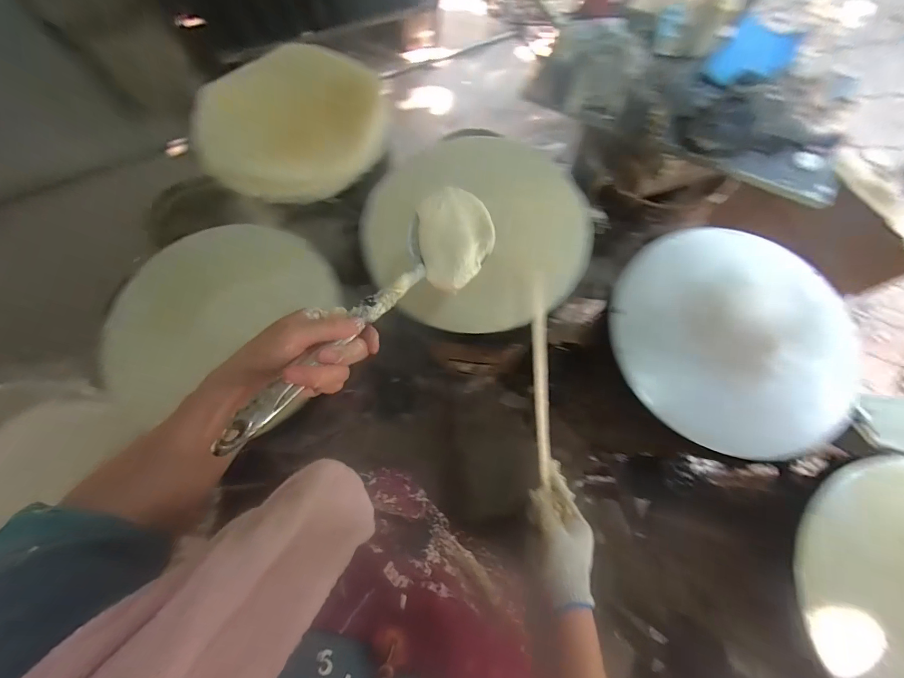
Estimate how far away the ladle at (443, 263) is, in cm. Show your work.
Edge pixels: (458, 187), (224, 455)
Actual size ≈ 33.5 cm
Size in pixels = √((458 − 224)² + (455 − 187)²) = 356 px
Focal length ≈ 390 px
Distance = focal length × actual size ÷ size in pixels = 390 × 33.5 ÷ 356 = 36.7 cm
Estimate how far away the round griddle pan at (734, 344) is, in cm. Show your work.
Edge pixels: (610, 344), (860, 344)
Actual size ≈ 40.6 cm
Size in pixels = 860 − 610 = 250 px
Distance = focal length × actual size ÷ size in pixels = 390 × 40.6 ÷ 250 = 63.3 cm
